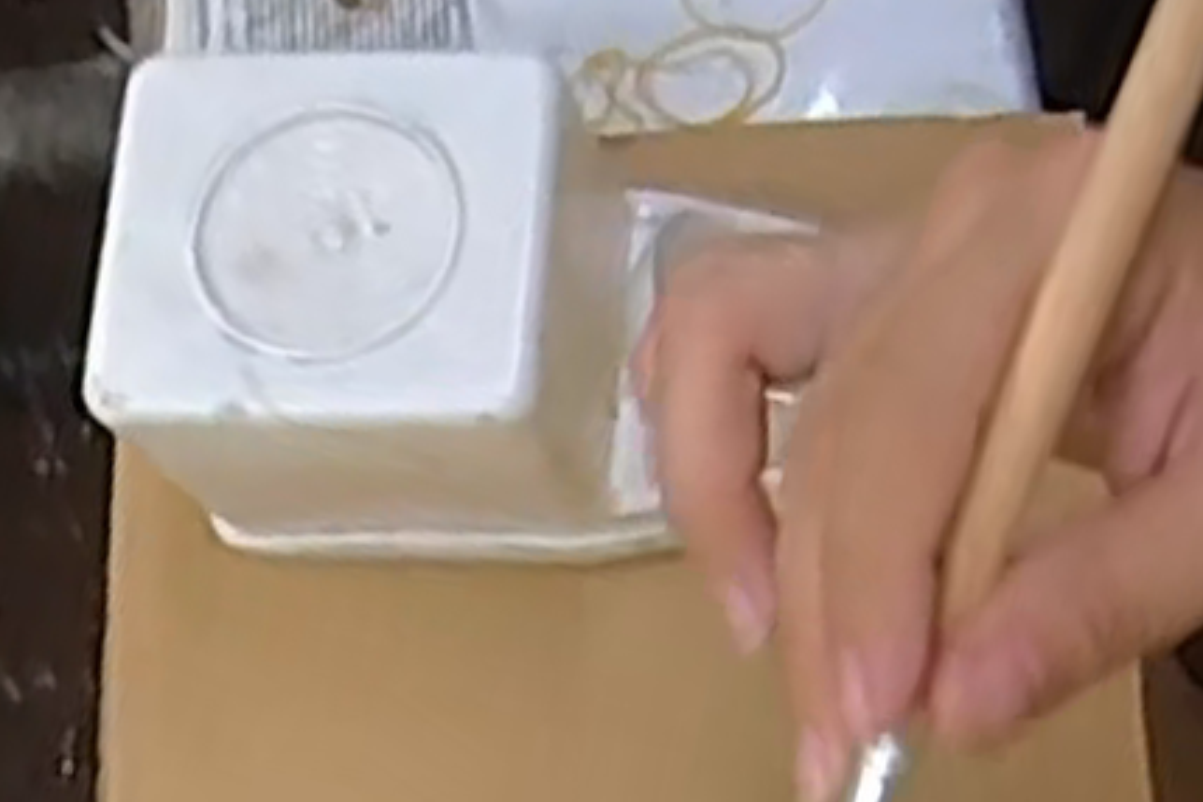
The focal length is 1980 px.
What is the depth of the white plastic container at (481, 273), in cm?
52.6
